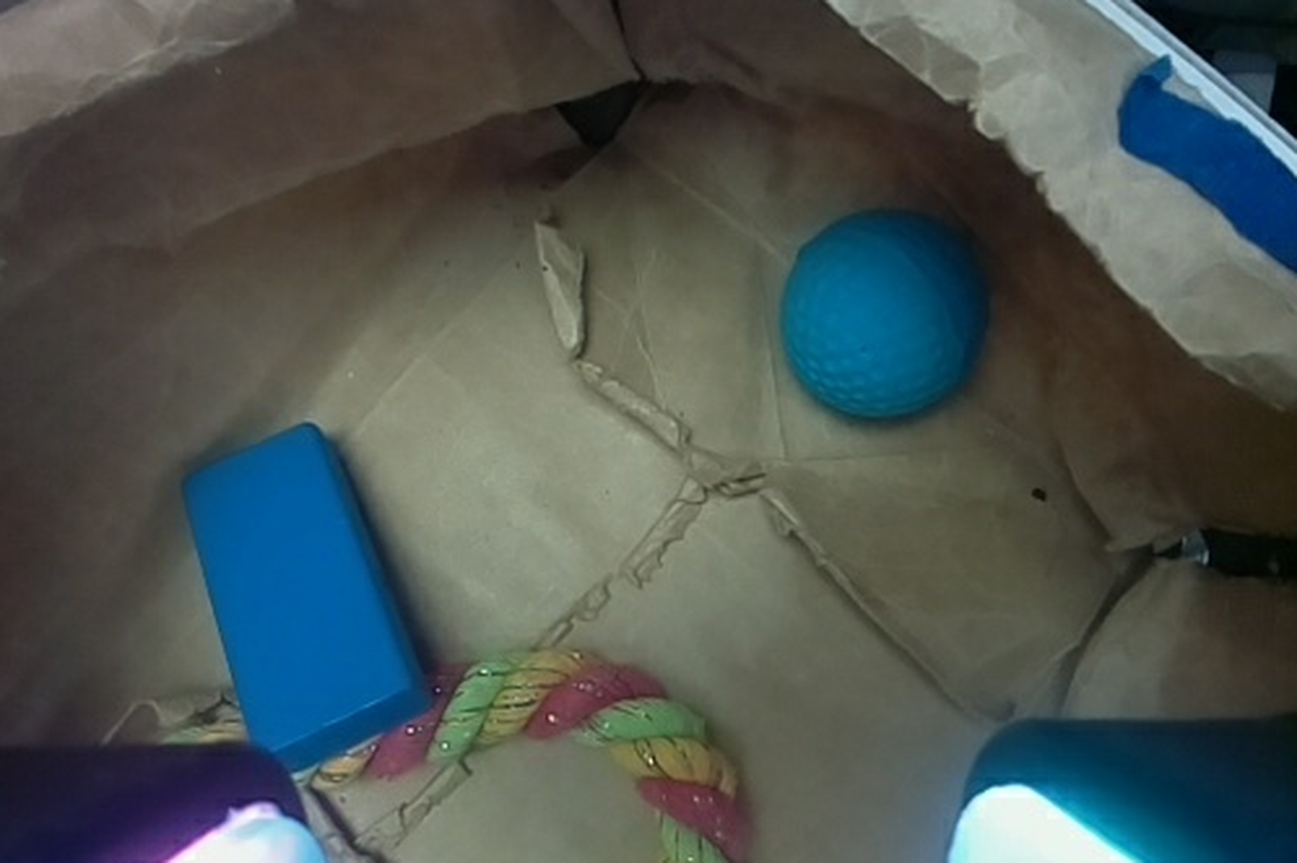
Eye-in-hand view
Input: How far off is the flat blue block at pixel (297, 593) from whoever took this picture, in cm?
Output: 15.4 centimetres, roughly.
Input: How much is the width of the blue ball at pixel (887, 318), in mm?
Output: My estimate is 39 millimetres.
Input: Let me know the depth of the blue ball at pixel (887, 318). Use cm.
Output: Maybe 15.7 centimetres.
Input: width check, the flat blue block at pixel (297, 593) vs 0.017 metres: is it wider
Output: yep
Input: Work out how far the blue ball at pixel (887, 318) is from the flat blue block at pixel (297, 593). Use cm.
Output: Approximately 11.9 centimetres.
